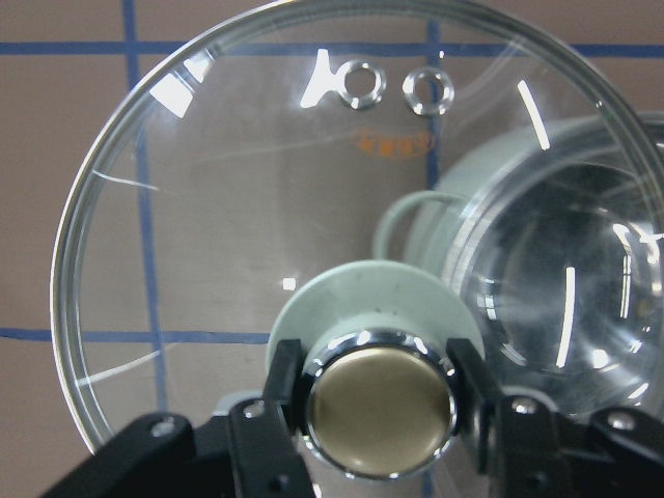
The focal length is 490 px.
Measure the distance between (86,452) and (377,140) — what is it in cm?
38.4

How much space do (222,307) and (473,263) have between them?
0.254 m

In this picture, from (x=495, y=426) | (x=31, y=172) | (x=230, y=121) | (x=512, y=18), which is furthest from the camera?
(x=31, y=172)

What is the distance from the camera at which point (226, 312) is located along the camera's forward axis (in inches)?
16.55

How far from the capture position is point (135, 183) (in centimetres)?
39.6

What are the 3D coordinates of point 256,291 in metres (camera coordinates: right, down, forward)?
(-0.072, 0.038, 0.417)

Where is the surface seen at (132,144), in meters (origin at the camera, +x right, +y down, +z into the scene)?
(-0.079, -0.039, 0.184)

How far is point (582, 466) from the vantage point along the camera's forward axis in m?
0.098

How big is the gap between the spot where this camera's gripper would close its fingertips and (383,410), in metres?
0.033

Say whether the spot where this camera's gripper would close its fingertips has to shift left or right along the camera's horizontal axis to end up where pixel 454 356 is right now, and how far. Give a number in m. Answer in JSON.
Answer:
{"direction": "right", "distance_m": 0.022}

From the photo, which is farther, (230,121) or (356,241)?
(356,241)

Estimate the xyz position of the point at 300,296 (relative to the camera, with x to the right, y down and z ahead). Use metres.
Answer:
(-0.012, 0.015, 0.149)

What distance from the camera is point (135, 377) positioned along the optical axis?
425 millimetres

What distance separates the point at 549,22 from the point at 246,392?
0.395 m

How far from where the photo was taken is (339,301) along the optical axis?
0.473 ft

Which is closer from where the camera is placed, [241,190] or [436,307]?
[436,307]

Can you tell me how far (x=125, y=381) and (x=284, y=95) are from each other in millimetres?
279

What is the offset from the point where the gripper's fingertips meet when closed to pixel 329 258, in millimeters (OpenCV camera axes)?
(-21, -29, 251)

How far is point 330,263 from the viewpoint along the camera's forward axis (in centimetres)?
41.0

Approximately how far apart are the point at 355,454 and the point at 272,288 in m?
0.295

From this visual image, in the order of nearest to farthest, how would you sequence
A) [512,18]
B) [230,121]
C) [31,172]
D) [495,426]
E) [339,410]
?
[495,426] < [339,410] < [512,18] < [230,121] < [31,172]

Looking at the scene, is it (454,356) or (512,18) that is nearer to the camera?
(454,356)

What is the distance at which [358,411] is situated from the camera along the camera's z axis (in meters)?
0.126

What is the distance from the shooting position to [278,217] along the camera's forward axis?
408 millimetres

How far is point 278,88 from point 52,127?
0.626 feet

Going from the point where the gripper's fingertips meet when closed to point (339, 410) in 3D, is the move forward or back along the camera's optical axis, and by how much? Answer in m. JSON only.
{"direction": "back", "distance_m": 0.033}

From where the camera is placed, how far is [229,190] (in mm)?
401
